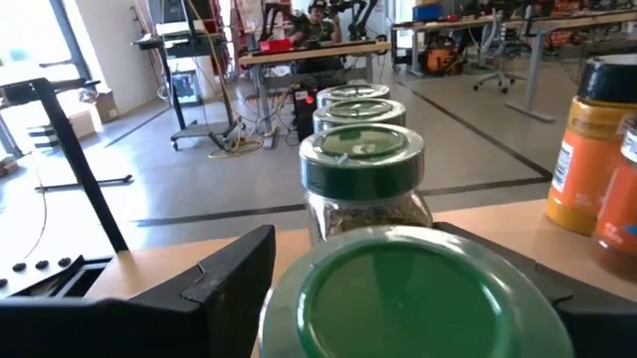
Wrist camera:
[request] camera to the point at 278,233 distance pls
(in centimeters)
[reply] About 25.4 cm
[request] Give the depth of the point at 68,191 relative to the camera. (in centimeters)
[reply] About 244.4 cm
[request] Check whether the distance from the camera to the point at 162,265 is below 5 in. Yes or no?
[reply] No
